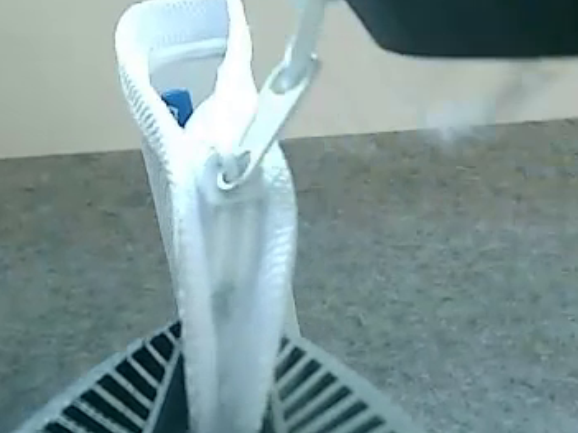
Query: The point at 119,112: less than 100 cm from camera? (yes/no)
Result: Yes.
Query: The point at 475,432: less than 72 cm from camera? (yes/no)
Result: Yes.
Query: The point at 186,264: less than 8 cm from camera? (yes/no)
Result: No.
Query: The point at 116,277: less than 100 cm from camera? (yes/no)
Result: Yes.
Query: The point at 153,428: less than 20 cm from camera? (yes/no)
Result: Yes.
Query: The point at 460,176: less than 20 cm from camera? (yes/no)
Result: No.
